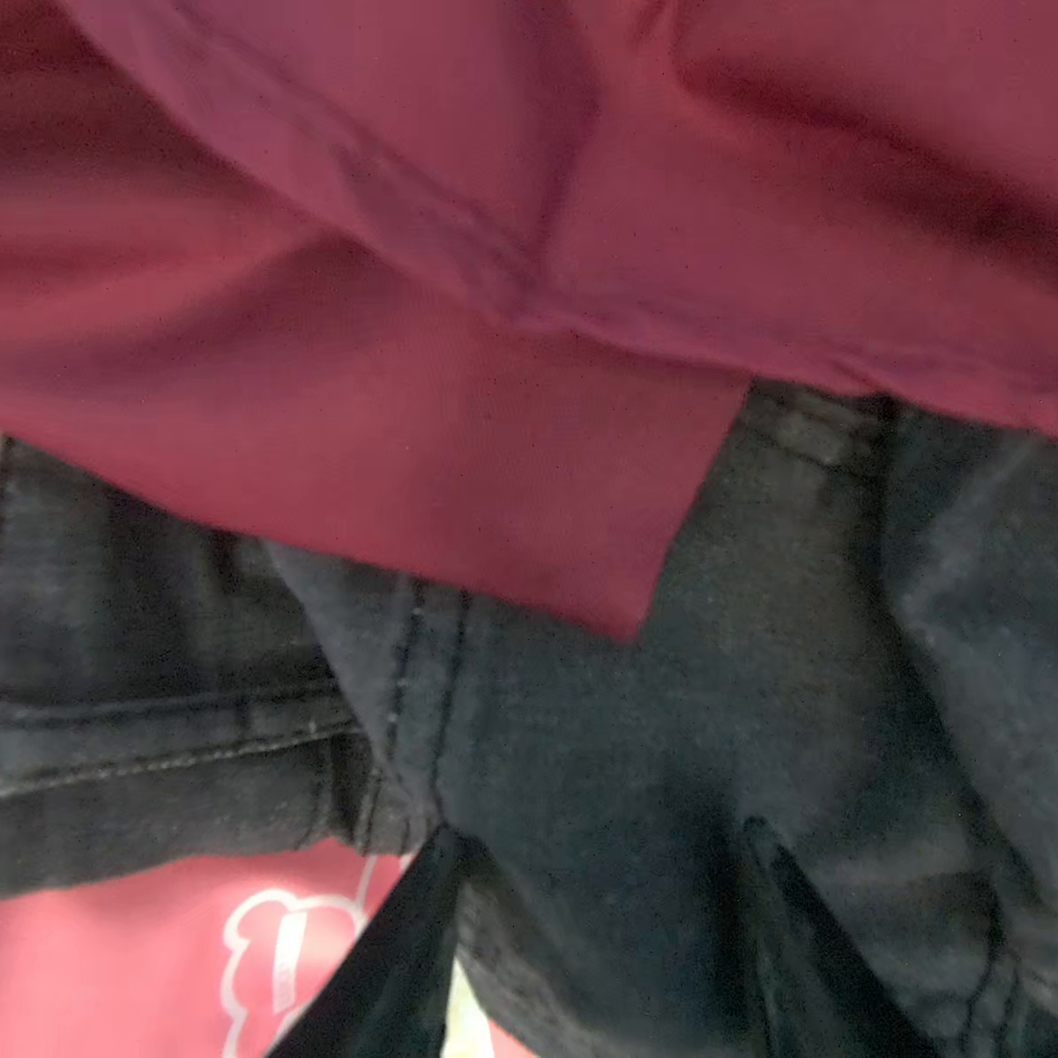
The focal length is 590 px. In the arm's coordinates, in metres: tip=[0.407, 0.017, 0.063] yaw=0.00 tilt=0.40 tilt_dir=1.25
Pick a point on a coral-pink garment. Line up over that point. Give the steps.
Coral-pink garment: at (173, 960)
Spot straight below the gripper: (590, 852)
Error right in the picture ≈ -0.075 m
Error up in the picture ≈ -0.028 m
Picture right, in the arm's axes = (cos(yaw), sin(yaw)) = (cos(0.00), sin(0.00)) = (1.000, 0.000)
Picture up, in the arm's axes = (-sin(yaw), cos(yaw)) = (0.000, 1.000)
Move = error right * picture right + error up * picture up = -0.075 * (1.000, 0.000) + (-0.028) * (0.000, 1.000) = (-0.075, -0.028) m
Target = tip + move = (0.407, 0.017) + (-0.075, -0.028) = (0.332, -0.011) m
Distance to move = sqrt((-0.075)^2 + (-0.028)^2) = 0.080 m
Lined up already (within 0.02 m)? 0.080 >= 0.02, so no
